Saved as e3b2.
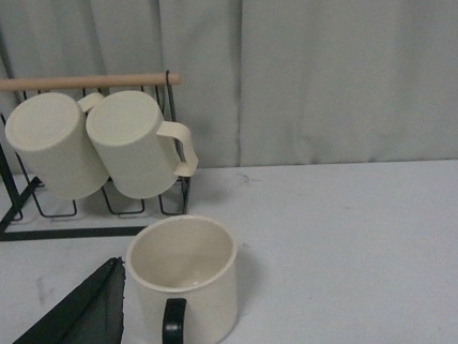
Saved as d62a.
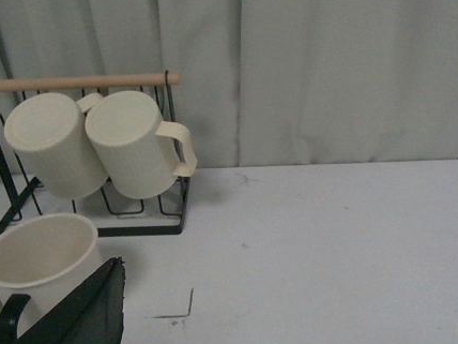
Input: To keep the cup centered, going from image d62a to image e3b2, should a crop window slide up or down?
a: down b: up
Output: a: down
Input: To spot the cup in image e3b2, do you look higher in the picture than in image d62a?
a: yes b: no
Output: b: no
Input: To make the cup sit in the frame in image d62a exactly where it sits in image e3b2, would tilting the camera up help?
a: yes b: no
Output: a: yes
